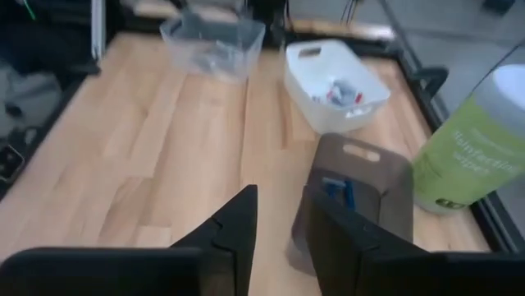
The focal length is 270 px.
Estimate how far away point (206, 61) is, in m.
0.570
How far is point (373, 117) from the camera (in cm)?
55.9
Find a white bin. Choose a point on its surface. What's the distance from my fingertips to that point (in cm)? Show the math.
Where the fingertips would meet: at (286, 194), depth ≈ 10.9 cm
White bin: at (321, 61), depth ≈ 56.9 cm
Forward = object depth - fingertip depth = 56.9 - 10.9 = 46.0 cm
Right of the fingertips ≈ 12.2 cm
Down from the fingertips ≈ -20.7 cm
Distance = sqrt(forward^2 + right^2 + down^2) = sqrt(46.0^2 + 12.2^2 + (-20.7)^2) = 51.9 cm
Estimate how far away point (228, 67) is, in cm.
55.7
